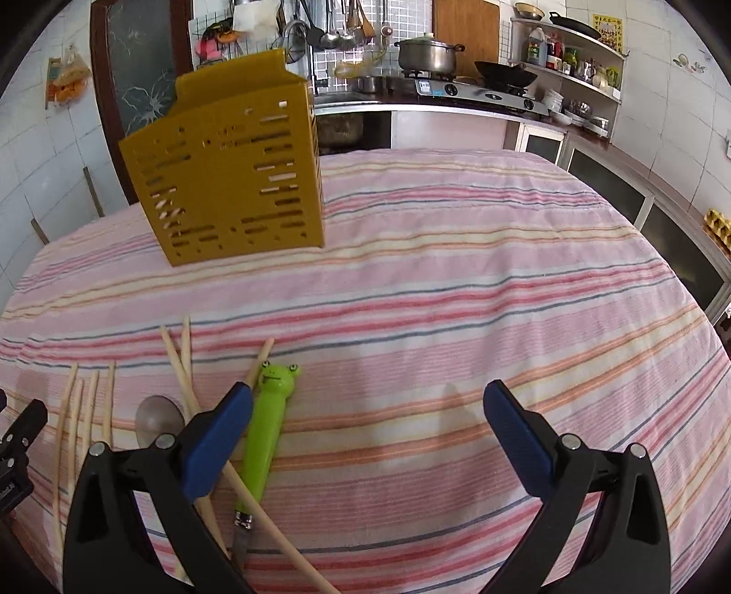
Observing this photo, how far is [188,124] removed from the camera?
0.133 meters

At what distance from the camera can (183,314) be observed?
17.2cm

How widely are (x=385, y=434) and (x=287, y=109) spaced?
194mm

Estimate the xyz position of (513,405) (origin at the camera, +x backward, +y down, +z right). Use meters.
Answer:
(-0.086, 0.038, 0.053)

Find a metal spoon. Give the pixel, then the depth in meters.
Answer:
(158, 418), 0.117 meters

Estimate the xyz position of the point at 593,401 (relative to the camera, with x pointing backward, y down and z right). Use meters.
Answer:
(-0.119, 0.060, 0.135)

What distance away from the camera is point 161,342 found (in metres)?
0.156

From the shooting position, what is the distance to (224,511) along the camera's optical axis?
0.091 metres

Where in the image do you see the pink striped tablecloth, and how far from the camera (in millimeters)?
(457, 283), 185 millimeters

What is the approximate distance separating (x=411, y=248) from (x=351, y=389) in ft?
0.388

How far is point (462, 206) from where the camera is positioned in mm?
255

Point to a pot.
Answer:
[427,55]

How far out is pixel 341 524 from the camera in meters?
0.093

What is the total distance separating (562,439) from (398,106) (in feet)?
3.261

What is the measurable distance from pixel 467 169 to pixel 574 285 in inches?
8.20

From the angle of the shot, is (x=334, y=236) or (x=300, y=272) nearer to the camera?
(x=300, y=272)

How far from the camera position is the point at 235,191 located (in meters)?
0.179

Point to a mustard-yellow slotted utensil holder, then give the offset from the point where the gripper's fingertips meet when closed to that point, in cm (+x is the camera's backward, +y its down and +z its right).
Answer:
[229,174], offset (-3.9, -12.5, -9.8)

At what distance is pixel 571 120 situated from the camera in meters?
1.011

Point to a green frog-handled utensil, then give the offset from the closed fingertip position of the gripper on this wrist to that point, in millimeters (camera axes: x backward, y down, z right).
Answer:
(267, 430), offset (14, 24, -47)

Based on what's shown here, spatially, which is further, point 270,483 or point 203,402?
point 203,402

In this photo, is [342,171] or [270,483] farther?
[342,171]
